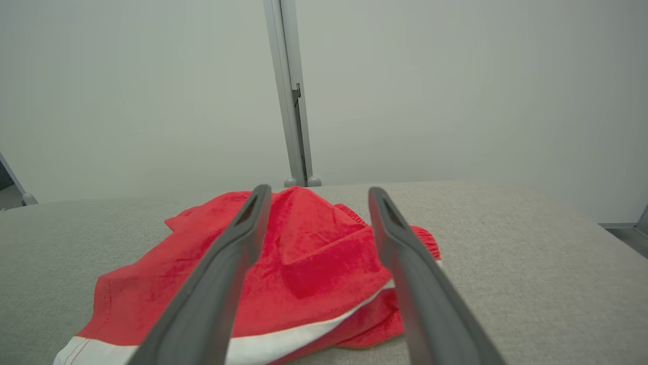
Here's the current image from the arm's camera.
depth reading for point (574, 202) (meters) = 0.671
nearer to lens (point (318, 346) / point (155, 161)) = point (318, 346)
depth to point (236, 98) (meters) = 0.623
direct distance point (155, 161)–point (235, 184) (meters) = 0.245
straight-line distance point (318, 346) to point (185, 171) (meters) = 0.702
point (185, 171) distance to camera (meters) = 0.728
